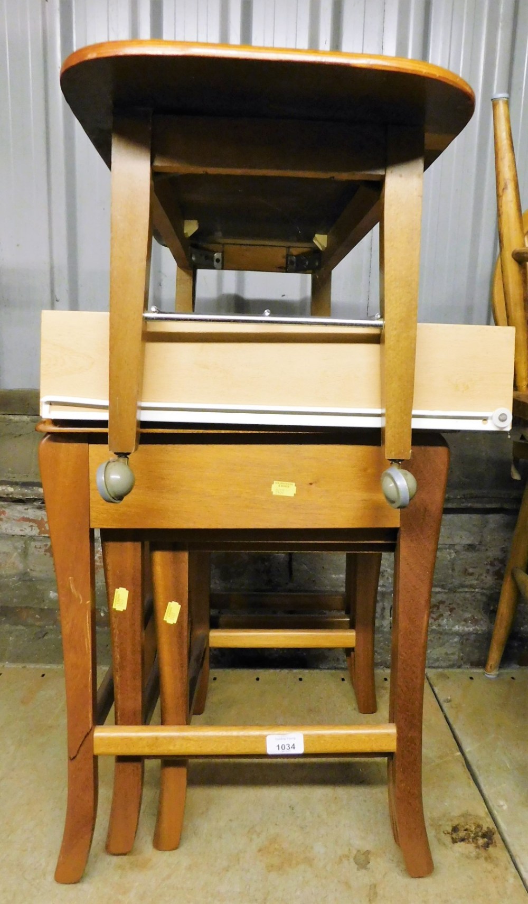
- Looking at this picture, how long is the metal rod? (Unit: cm) Roughly is fine. Digits only.
= 28
- So how far away from us is the metal rod in this picture? (Unit: cm) Roughly is fine. Digits only.
= 74
